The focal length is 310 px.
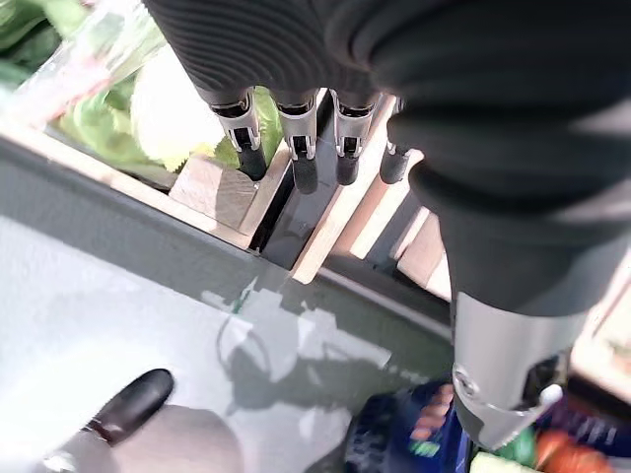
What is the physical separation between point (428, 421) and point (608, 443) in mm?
396

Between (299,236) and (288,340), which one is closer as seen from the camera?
(299,236)

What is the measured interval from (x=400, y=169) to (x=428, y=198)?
0.099 m

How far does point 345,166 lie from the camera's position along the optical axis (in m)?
0.168

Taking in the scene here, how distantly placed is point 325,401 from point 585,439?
458 millimetres

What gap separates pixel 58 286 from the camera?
562 mm

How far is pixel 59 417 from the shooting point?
51.4 centimetres

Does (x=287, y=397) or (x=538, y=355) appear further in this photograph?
(x=287, y=397)

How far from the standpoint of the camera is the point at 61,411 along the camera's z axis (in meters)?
0.516

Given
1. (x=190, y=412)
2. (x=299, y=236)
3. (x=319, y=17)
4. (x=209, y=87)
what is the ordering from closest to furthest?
(x=319, y=17)
(x=209, y=87)
(x=299, y=236)
(x=190, y=412)

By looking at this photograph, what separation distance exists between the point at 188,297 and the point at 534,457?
67.0cm

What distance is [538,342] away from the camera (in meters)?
0.067

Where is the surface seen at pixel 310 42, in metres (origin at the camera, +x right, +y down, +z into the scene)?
(-0.003, -0.047, 0.069)

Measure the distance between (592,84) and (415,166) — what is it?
34 millimetres

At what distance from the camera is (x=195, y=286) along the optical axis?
0.637m

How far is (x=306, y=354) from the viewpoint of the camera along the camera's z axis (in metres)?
0.674

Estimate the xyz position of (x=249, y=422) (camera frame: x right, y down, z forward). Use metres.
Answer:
(-0.139, 0.326, 0.604)

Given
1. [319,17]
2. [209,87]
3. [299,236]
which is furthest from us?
[299,236]

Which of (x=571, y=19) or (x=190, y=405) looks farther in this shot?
(x=190, y=405)

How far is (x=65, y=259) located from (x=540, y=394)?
0.729 m

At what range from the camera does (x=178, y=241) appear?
65.2 centimetres

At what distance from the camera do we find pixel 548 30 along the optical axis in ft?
0.127

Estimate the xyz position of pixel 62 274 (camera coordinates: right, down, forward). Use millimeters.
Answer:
(-474, 36, 568)
